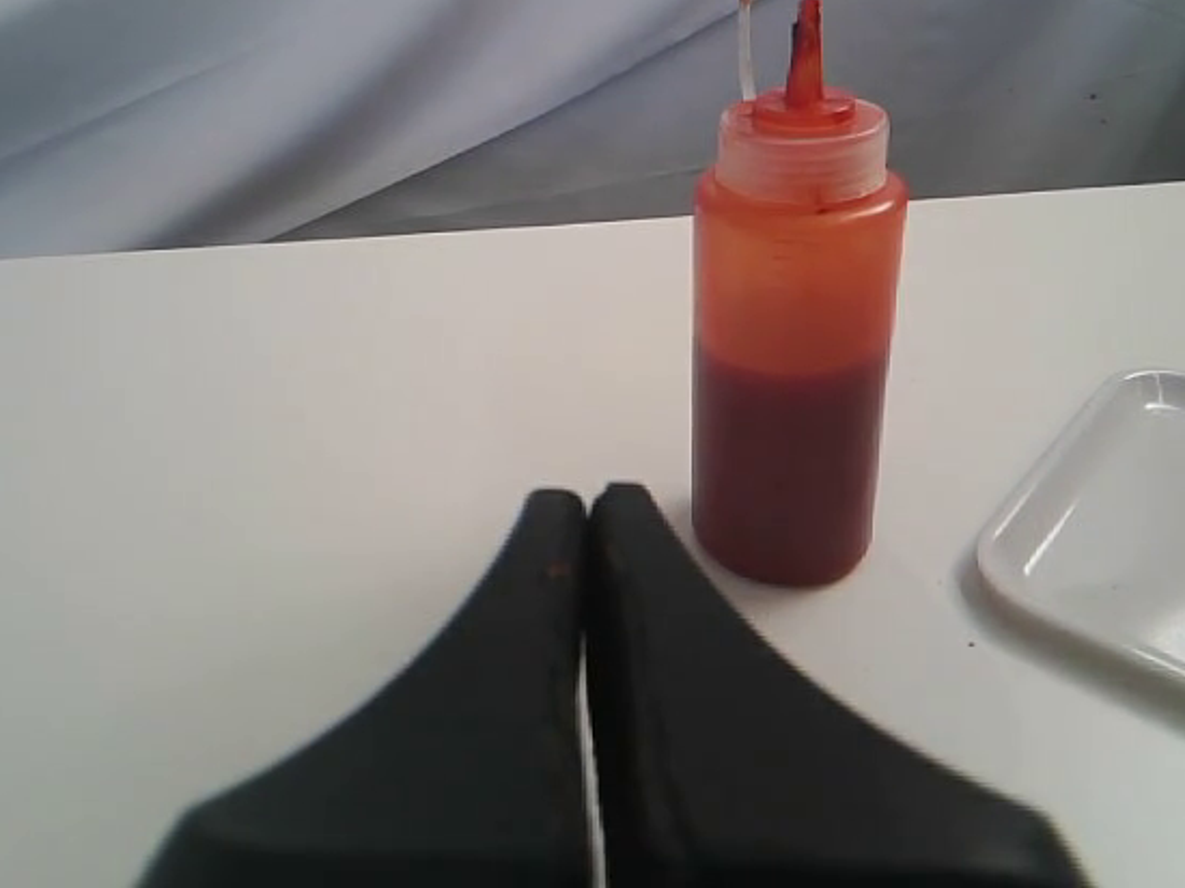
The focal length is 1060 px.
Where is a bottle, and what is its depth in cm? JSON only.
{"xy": [800, 199], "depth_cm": 32.8}
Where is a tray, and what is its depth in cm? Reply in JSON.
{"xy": [1130, 542], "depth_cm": 40.6}
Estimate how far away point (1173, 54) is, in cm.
126.6
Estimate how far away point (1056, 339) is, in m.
0.548
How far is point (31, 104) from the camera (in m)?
1.170
